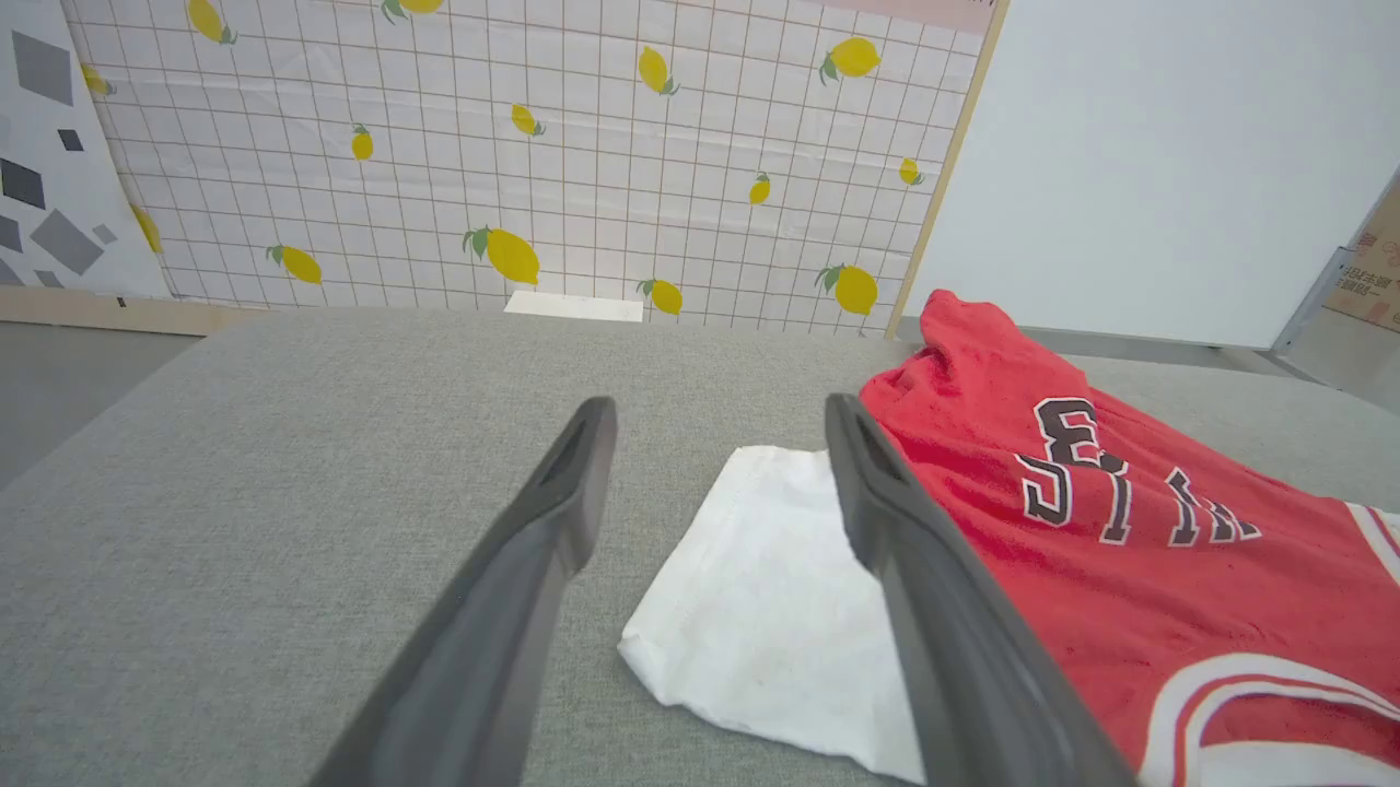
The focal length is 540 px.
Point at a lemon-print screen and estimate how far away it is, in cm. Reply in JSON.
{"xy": [492, 165], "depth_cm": 73.0}
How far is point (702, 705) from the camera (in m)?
0.173
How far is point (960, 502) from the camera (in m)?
0.254
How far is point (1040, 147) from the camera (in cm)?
91.9
